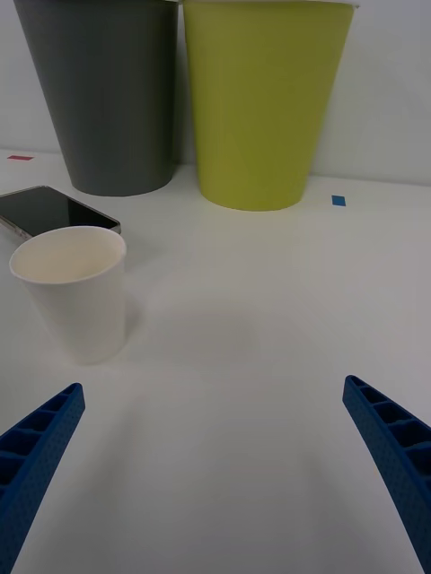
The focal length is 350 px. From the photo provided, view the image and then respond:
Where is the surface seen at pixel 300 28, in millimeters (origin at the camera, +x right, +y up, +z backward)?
(85, 256, -343)

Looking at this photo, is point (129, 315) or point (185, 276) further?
point (185, 276)

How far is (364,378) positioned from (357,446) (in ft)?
0.184

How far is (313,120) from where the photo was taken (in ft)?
1.410

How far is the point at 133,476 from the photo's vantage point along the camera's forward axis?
198 millimetres

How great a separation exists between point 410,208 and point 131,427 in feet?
1.593

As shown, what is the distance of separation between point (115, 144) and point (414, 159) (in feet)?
1.521

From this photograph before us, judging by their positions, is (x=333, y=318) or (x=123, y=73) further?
(x=123, y=73)

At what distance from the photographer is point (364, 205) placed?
507 mm

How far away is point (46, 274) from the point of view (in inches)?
9.94

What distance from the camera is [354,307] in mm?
323

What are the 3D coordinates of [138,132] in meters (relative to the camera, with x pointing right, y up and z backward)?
(-0.099, 0.205, -0.461)

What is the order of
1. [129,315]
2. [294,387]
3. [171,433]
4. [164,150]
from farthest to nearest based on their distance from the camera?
[164,150], [129,315], [294,387], [171,433]

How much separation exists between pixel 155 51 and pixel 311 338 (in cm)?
37.7

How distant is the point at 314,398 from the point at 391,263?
21.6 cm

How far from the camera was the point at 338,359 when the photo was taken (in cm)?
27.2

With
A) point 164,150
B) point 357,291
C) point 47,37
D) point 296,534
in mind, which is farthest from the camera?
point 164,150

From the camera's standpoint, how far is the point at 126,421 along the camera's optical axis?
22.5 cm

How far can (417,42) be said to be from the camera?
474 millimetres

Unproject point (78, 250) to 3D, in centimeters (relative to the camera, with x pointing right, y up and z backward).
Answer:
(-10.2, 2.8, -26.5)

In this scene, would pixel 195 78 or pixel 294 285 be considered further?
pixel 195 78

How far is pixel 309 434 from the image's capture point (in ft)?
0.726

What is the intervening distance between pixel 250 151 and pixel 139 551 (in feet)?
1.320
